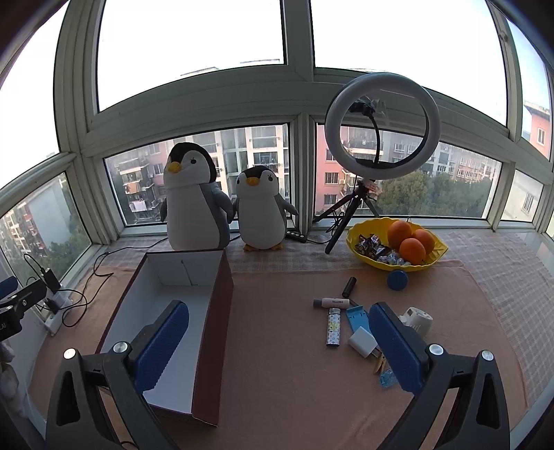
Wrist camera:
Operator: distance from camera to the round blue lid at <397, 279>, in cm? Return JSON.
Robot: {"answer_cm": 41.0}
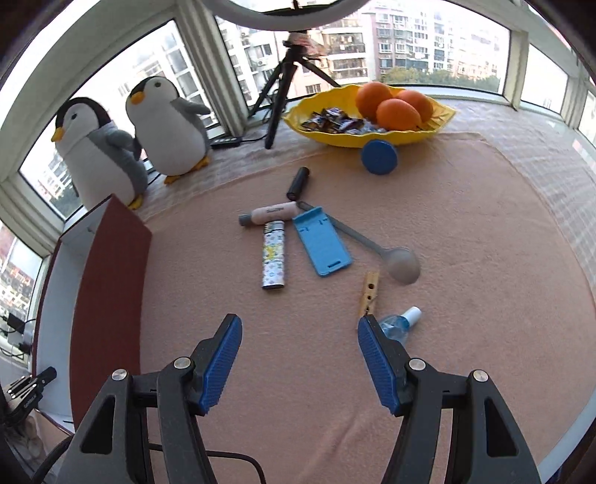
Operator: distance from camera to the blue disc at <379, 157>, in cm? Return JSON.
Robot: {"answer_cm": 26.4}
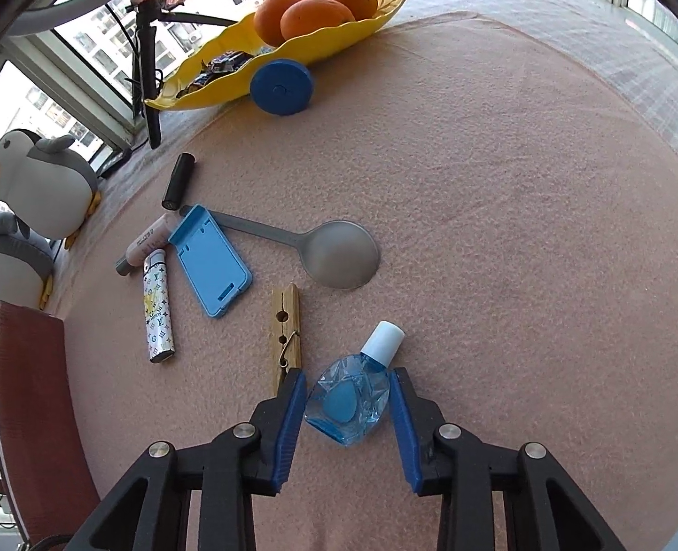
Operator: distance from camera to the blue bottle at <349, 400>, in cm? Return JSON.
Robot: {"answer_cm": 11.2}
